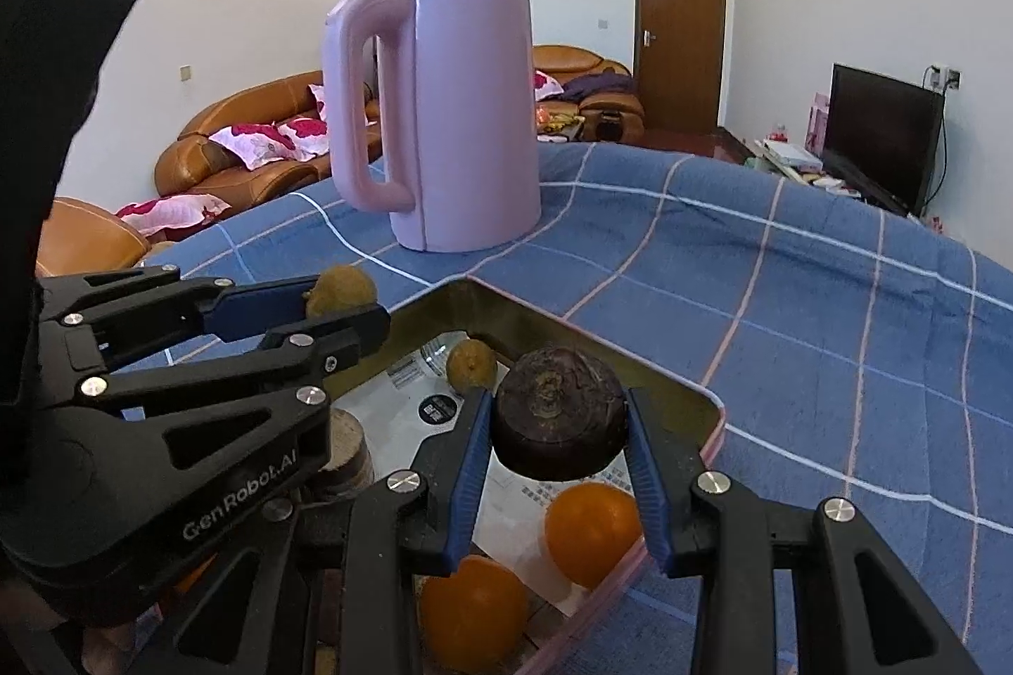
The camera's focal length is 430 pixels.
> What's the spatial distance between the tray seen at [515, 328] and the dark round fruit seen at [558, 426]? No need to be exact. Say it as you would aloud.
One hundred eight millimetres
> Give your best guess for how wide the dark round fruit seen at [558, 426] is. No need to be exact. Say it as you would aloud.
Thirty-four millimetres
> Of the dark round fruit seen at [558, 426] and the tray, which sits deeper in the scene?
The tray
